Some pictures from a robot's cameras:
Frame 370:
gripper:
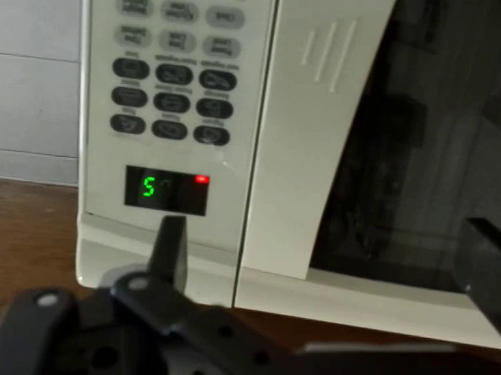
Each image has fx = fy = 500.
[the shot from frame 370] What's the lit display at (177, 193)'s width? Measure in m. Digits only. 0.017
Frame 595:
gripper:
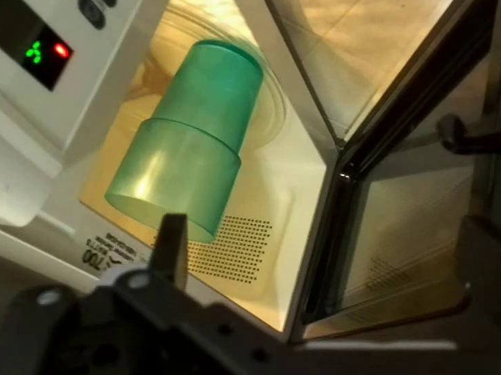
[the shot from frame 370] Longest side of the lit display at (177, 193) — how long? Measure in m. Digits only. 0.034
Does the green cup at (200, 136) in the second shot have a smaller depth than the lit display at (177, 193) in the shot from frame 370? No.
